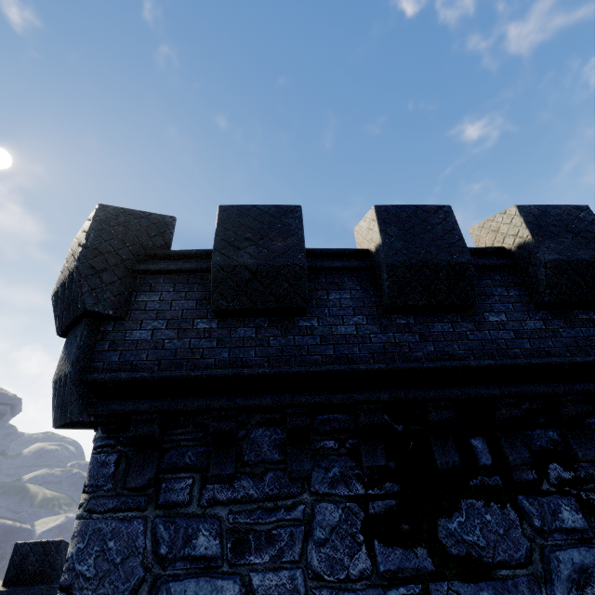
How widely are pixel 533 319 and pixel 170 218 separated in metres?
6.42

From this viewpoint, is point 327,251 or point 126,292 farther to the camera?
point 327,251

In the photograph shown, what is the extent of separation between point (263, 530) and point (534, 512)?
139 inches

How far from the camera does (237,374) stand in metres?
4.01

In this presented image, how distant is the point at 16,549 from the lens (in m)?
8.67

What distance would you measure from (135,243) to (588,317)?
7396 mm

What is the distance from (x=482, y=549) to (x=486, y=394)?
187 centimetres

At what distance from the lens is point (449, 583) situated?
3.52 metres

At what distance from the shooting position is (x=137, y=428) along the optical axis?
3814 mm

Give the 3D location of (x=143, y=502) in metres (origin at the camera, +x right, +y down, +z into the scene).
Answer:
(-1.94, 2.58, 3.75)

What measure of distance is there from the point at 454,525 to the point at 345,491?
1.42 metres

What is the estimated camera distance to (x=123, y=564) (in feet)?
11.4

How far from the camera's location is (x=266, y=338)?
4.32 metres

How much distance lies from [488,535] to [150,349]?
5.05 m

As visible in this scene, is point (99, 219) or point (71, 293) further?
point (99, 219)

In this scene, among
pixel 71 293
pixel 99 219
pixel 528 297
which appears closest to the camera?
pixel 71 293

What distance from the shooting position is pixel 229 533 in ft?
12.0

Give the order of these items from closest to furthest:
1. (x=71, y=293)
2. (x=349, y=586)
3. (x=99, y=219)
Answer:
1. (x=349, y=586)
2. (x=71, y=293)
3. (x=99, y=219)

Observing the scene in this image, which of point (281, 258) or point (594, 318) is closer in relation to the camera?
point (281, 258)

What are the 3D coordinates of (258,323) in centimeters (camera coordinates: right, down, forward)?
(-57, 39, 443)

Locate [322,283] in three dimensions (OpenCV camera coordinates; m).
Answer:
(0.40, -0.23, 4.81)

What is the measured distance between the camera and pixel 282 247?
4.45 meters

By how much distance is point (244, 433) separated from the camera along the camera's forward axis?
4.17 metres
